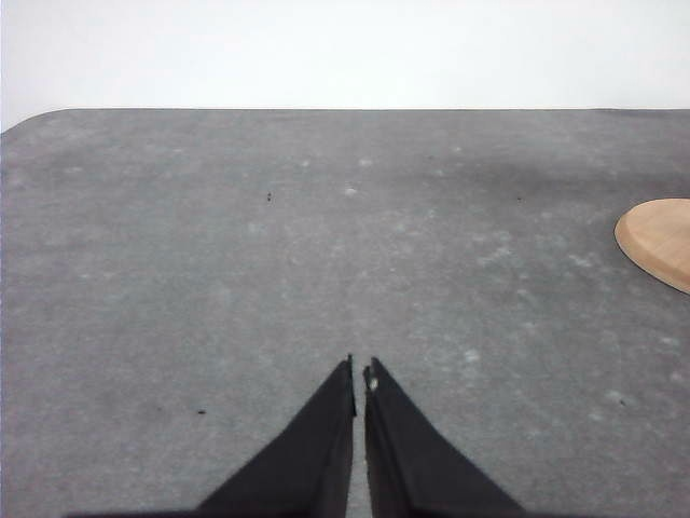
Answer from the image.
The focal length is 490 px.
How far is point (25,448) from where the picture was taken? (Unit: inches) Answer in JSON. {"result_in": 9.3}
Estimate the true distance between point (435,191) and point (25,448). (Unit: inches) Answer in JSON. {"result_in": 14.7}
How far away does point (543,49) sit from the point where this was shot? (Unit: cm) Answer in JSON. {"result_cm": 66.7}
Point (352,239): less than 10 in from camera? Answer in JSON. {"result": false}
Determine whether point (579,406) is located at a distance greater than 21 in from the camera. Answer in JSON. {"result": false}
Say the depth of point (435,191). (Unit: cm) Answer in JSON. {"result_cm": 48.0}
